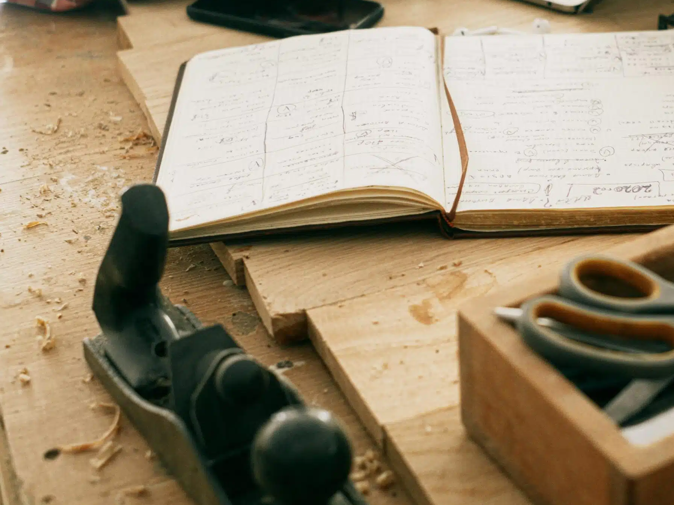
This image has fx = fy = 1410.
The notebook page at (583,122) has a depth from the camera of 29.8 in.
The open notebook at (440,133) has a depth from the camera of 29.3 in.
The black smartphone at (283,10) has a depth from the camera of 34.6 in.
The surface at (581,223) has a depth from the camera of 27.5 in.
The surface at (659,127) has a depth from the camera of 29.6 in.
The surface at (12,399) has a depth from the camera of 24.7 in.
